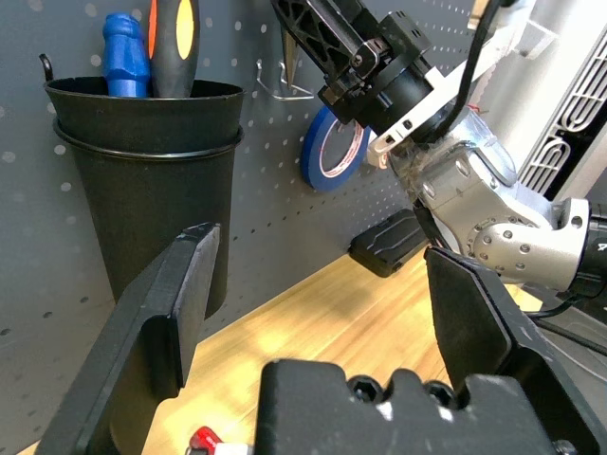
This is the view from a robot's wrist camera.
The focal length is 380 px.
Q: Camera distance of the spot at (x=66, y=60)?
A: About 19.6 centimetres.
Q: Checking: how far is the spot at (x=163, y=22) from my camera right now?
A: About 18.5 centimetres.
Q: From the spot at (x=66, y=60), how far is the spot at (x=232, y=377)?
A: About 33.5 centimetres.
